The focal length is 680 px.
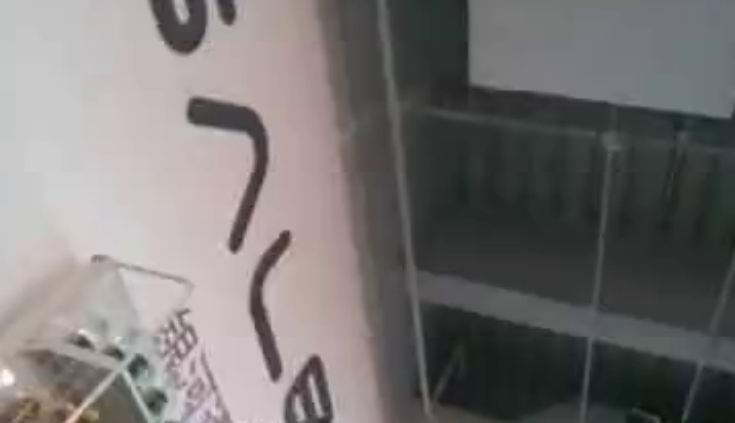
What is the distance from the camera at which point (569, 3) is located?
104.13 inches

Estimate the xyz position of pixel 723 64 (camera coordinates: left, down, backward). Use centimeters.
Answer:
(-132.1, -54.8, -242.3)

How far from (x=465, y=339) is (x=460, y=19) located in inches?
112.50

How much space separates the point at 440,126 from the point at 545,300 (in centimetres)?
135.9

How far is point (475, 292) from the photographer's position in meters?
4.231

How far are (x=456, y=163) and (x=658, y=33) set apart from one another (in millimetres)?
2276

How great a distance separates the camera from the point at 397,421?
5.647 meters

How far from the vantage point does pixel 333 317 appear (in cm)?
398.5

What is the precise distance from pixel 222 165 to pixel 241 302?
26.18 inches

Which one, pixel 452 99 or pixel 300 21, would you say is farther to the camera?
pixel 452 99

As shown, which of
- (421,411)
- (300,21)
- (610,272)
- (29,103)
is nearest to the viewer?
(29,103)

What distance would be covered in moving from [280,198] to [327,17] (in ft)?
2.786

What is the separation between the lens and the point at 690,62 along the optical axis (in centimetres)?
249.6

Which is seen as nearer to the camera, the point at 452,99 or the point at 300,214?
the point at 300,214

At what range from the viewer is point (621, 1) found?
8.275 feet

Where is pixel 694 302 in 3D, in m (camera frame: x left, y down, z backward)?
(-1.869, 0.515, -3.659)

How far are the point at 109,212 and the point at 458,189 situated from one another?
2973 millimetres

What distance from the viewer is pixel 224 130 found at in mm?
2707

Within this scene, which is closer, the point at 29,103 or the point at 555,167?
the point at 29,103

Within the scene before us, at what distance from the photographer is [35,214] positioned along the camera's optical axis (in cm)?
201.1

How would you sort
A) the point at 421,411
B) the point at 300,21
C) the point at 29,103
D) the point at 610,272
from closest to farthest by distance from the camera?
1. the point at 29,103
2. the point at 300,21
3. the point at 610,272
4. the point at 421,411

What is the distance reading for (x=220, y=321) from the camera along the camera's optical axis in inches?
115.92

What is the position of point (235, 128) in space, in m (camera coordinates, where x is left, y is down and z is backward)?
(0.503, -0.316, -2.758)
